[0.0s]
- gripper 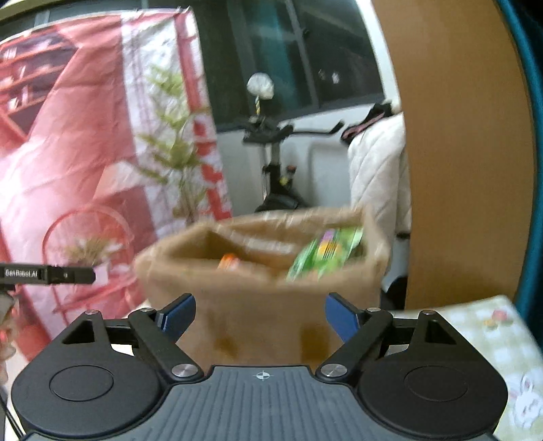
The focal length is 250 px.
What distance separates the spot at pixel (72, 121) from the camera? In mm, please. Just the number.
696
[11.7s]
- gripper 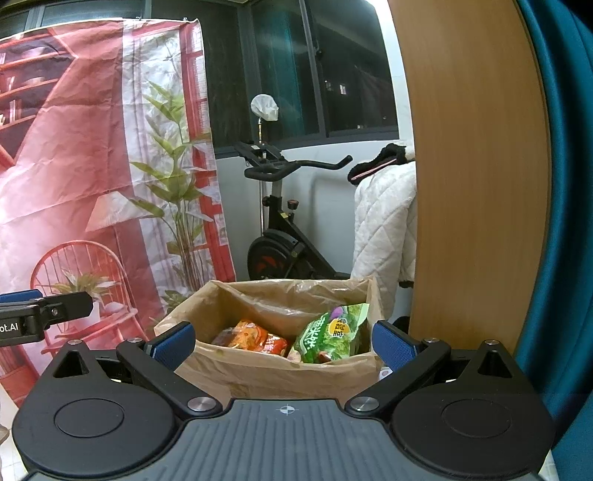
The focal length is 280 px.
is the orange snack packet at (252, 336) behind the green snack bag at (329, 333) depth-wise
Yes.
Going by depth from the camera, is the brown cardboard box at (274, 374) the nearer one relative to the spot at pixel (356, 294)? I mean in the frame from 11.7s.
Yes.
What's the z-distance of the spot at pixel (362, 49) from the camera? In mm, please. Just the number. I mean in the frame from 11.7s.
1110
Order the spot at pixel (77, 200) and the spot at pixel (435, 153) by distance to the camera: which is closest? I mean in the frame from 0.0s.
spot at pixel (435, 153)
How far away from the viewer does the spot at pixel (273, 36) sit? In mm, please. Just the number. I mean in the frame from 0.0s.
1413
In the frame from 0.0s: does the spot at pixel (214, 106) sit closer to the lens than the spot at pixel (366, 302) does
No.
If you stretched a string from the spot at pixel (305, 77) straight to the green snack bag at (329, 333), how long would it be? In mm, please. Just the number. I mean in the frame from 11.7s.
1631
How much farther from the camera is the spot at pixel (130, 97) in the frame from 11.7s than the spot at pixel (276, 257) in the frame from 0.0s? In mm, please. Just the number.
380
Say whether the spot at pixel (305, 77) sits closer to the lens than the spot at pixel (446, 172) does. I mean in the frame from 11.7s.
No.
